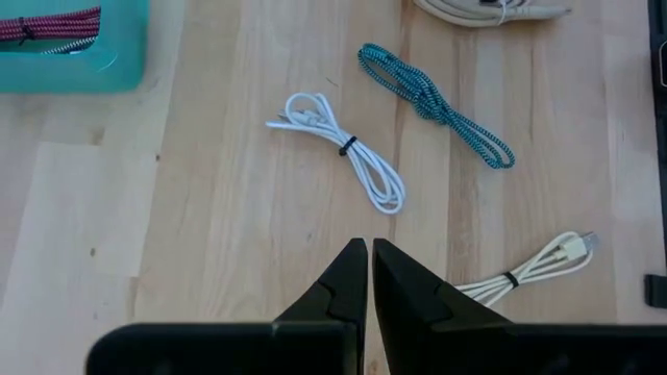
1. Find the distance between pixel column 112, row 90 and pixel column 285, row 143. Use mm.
Roughly 144 mm
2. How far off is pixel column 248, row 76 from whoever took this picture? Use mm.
Roughly 285 mm
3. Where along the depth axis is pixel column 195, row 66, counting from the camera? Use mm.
Roughly 284 mm
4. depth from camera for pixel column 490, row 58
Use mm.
Roughly 300 mm
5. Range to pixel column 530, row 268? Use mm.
Roughly 268 mm
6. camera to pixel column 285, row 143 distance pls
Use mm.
Roughly 277 mm
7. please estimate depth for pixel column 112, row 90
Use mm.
Roughly 268 mm
